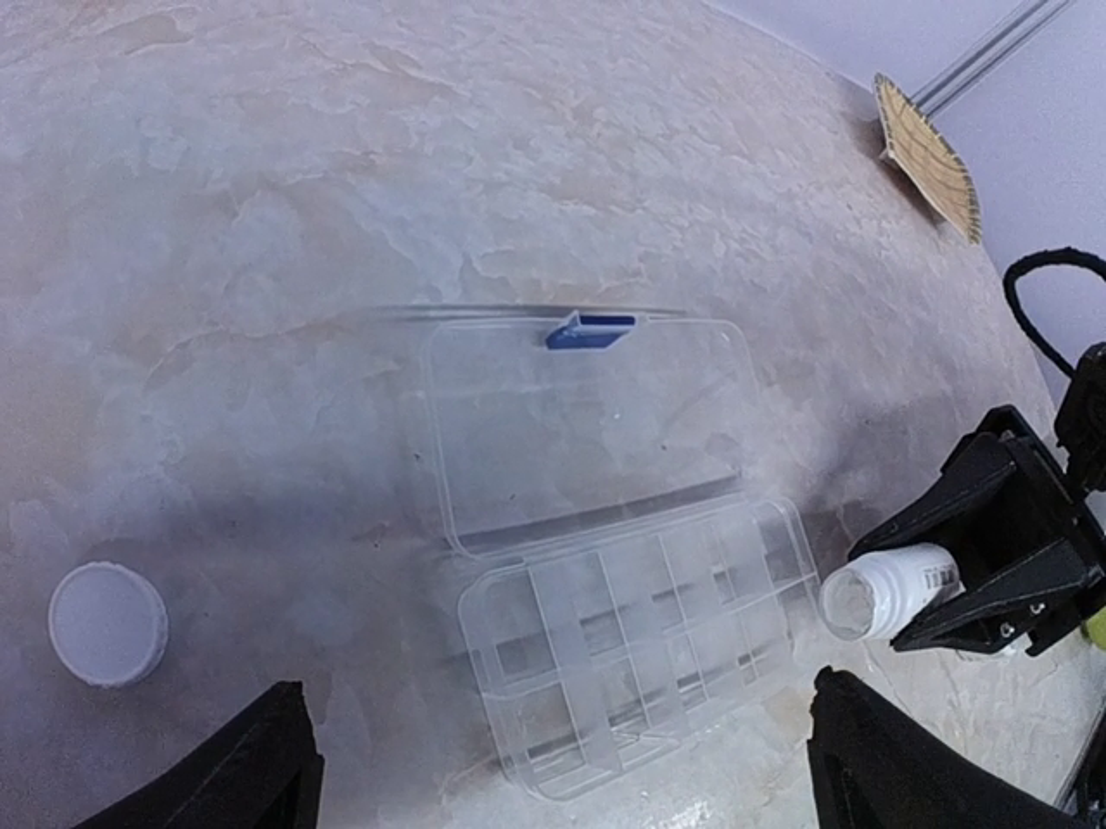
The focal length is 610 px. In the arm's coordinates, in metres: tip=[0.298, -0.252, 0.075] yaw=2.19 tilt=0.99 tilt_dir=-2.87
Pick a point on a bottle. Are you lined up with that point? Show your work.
Bottle: pixel (870, 600)
Where the gripper would land, going straight down: (442, 707)
Offset right in the picture ≈ 0.128 m
Offset up in the picture ≈ 0.025 m
Picture right, in the arm's axes = (cos(yaw), sin(yaw)) = (cos(2.19), sin(2.19)) = (-0.580, 0.814)
Picture up, in the arm's axes = (-sin(yaw), cos(yaw)) = (-0.814, -0.580)
Move = offset right × picture right + offset up × picture up = 0.128 × (-0.580, 0.814) + 0.025 × (-0.814, -0.580) = (-0.095, 0.090) m
Target = tip + move = (0.298, -0.252) + (-0.095, 0.090) = (0.203, -0.162) m
Length of the move = √((-0.095)² + 0.090²) = 0.131 m
Lined up (within 0.02 m)? 0.131 ≥ 0.02, so no
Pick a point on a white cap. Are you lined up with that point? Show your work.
White cap: pixel (109, 620)
Where the gripper would land, going straight down: (442, 707)
Offset right in the picture ≈ -0.087 m
Offset up in the picture ≈ 0.011 m
Picture right, in the arm's axes = (cos(yaw), sin(yaw)) = (cos(2.19), sin(2.19)) = (-0.580, 0.814)
Picture up, in the arm's axes = (-sin(yaw), cos(yaw)) = (-0.814, -0.580)
Move = offset right × picture right + offset up × picture up = -0.087 × (-0.580, 0.814) + 0.011 × (-0.814, -0.580) = (0.042, -0.077) m
Target = tip + move = (0.298, -0.252) + (0.042, -0.077) = (0.340, -0.329) m
Length of the move = √(0.042² + (-0.077)²) = 0.088 m
Lined up (within 0.02 m)? 0.088 ≥ 0.02, so no
